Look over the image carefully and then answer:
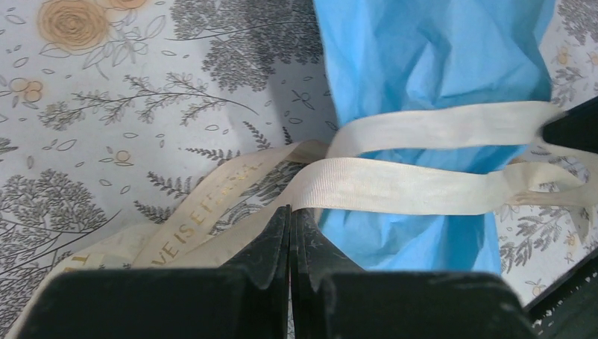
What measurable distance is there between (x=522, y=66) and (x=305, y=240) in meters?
0.19

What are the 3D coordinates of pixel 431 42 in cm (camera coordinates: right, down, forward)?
(7.4, -7.1, 18.0)

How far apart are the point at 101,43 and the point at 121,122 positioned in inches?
2.16

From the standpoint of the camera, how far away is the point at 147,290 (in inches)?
1.25

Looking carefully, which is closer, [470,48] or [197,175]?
[470,48]

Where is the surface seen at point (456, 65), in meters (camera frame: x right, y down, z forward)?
(0.089, -0.059, 0.180)

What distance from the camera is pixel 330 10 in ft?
0.58

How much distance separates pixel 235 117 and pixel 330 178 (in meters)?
0.11

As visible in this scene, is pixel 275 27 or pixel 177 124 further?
pixel 275 27

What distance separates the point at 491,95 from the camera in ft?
0.63

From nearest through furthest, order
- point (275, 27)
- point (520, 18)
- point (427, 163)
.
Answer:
point (427, 163) → point (520, 18) → point (275, 27)

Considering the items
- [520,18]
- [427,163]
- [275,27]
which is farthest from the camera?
[275,27]

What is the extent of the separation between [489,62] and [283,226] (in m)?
0.16

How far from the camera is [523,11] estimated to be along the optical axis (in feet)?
0.67

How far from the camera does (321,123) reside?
24.2 centimetres

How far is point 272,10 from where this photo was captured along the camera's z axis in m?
0.25

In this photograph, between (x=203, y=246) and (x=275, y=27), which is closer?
(x=203, y=246)

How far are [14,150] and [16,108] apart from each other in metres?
0.03

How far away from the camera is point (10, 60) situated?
0.19 meters

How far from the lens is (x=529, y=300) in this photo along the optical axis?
268 millimetres

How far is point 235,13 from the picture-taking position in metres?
0.24

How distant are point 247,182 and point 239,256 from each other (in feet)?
0.43

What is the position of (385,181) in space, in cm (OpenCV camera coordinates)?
(4.3, 0.6, 15.8)
